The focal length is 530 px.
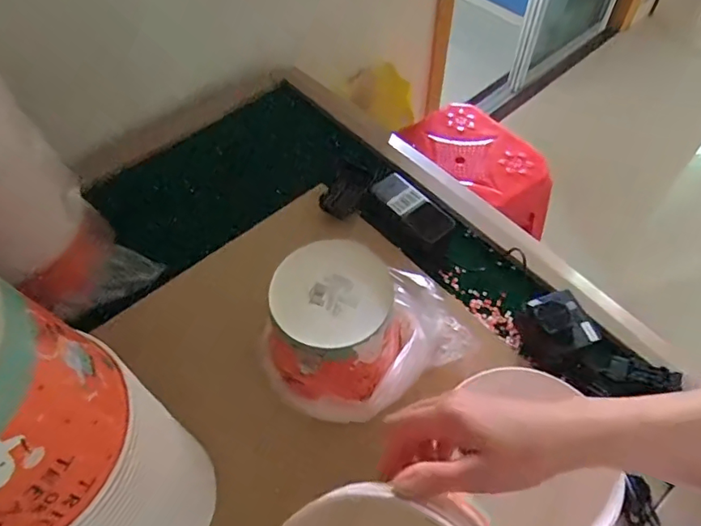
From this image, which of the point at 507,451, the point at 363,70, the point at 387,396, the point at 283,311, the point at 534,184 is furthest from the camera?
the point at 363,70

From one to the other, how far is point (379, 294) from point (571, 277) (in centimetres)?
31.4

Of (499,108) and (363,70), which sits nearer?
(363,70)

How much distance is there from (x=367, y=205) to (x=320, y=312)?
0.861ft

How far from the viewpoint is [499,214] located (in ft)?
2.565

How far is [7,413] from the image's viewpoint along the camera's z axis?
26.4 cm

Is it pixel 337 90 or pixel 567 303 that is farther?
pixel 337 90

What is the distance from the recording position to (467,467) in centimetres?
31.1

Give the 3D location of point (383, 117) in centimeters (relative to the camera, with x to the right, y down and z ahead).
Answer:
(7.9, -35.2, 127.8)

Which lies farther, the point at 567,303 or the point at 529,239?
the point at 529,239

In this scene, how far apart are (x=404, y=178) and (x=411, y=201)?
47 millimetres

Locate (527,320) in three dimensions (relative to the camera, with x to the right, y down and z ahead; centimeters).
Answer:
(21.8, 7.1, 65.2)

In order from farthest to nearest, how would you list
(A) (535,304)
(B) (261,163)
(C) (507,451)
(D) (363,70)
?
(D) (363,70), (B) (261,163), (A) (535,304), (C) (507,451)

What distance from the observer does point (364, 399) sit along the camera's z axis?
1.919ft

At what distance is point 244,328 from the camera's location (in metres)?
0.752

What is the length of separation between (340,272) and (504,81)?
1.794 meters

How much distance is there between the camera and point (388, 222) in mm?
757

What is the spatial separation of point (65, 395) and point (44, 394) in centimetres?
2.1

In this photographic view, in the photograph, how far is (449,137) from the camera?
3.630ft

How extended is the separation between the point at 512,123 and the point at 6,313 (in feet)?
8.508

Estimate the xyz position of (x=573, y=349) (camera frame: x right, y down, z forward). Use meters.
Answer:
(0.267, 0.103, 0.633)

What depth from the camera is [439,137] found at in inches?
43.60

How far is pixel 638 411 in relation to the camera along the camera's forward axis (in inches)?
13.79
